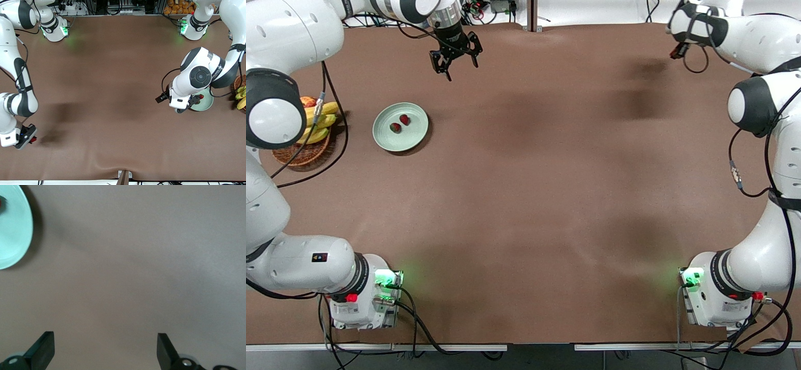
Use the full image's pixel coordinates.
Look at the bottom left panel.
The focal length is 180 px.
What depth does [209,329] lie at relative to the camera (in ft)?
1.33

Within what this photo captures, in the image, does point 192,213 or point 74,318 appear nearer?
point 192,213

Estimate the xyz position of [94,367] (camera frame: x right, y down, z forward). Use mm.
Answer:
(-74, 233, 451)

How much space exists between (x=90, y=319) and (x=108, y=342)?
0.252ft

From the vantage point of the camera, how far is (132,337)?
417mm

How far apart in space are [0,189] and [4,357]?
0.41 m

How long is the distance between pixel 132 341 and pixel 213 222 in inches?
12.11

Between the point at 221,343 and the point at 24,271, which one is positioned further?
the point at 221,343

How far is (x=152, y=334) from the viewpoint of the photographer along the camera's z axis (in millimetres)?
413

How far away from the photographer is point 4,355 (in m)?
0.44

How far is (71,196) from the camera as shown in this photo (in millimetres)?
313

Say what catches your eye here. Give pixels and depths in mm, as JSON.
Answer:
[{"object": "pale mint-green plate", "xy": [5, 254], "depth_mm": 342}]

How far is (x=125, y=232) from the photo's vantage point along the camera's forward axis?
334mm

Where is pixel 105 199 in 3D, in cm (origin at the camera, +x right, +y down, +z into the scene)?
(-3.1, -14.2, 31.4)

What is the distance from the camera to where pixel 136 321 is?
1.315 ft

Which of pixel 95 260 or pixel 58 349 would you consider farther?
pixel 58 349

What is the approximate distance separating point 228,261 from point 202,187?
15.0 centimetres

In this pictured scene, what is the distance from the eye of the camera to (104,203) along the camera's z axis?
1.040ft
